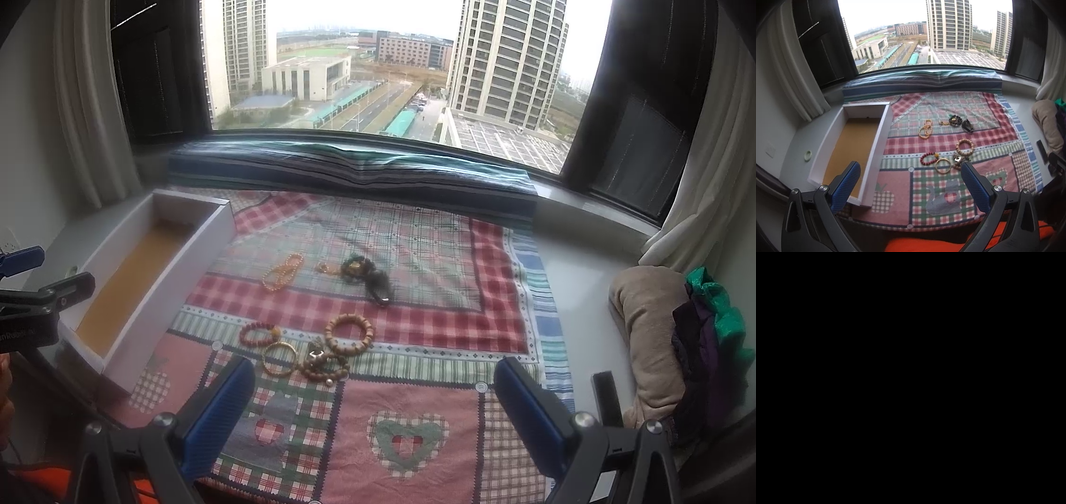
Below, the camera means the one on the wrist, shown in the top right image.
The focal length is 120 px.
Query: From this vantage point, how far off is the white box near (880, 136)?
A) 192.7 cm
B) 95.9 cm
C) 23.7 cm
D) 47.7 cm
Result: D)
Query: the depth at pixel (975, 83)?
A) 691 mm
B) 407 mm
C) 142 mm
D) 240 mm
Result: A)
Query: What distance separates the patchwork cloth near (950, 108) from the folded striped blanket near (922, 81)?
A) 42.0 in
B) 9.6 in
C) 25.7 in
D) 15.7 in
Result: B)
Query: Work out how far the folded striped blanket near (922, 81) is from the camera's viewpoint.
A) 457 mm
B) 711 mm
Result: B)
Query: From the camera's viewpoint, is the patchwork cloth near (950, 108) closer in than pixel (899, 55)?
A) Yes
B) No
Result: A)
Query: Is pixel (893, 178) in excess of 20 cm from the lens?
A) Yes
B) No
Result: A)
